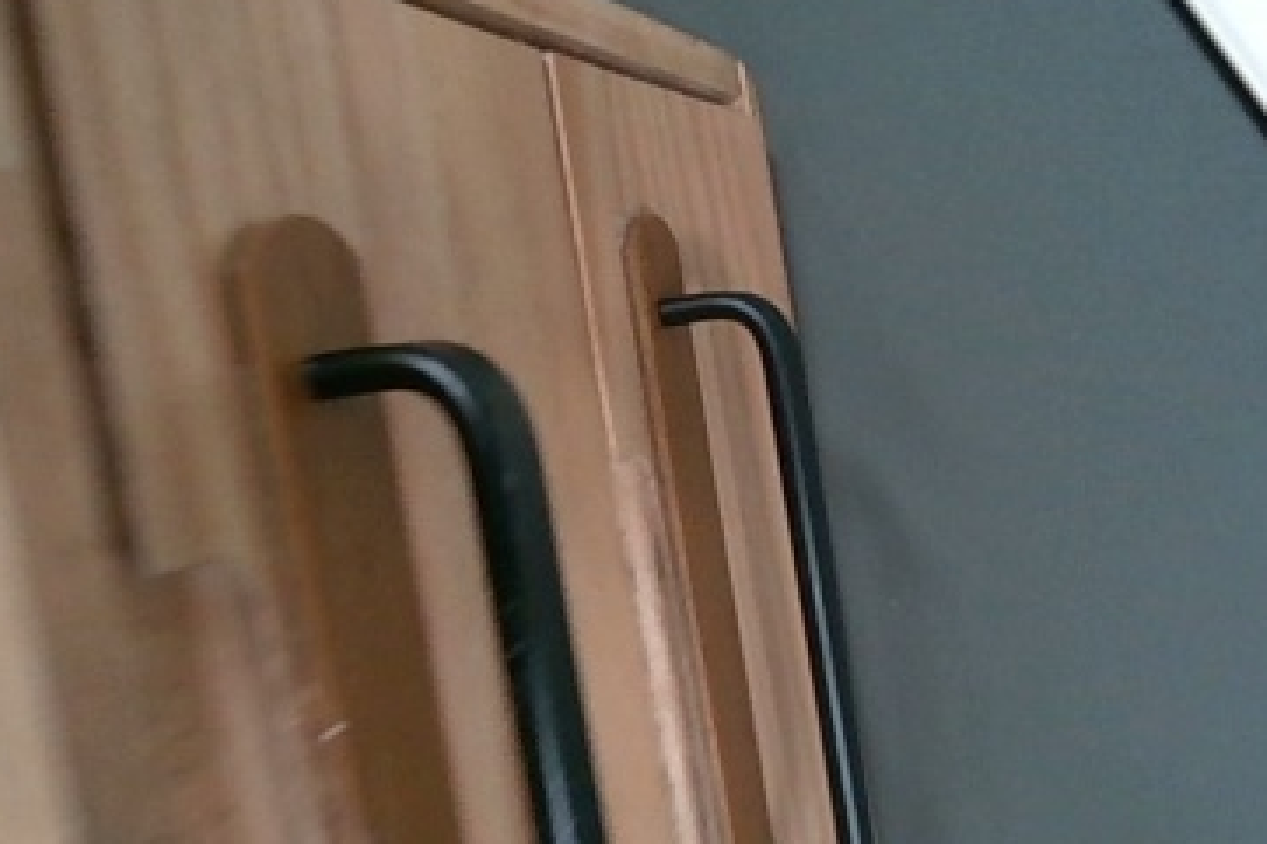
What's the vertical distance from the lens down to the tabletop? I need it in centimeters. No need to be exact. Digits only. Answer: 44
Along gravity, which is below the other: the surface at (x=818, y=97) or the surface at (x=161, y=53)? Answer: surface at (x=818, y=97)
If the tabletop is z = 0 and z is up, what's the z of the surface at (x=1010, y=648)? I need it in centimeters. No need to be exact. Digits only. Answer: 0
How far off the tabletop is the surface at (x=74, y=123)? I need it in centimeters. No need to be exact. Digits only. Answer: 30
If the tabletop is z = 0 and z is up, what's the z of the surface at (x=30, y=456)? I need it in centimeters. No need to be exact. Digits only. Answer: 32
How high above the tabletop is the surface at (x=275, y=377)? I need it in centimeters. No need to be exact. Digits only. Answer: 28
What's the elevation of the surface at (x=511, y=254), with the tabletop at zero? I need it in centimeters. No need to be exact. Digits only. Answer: 20
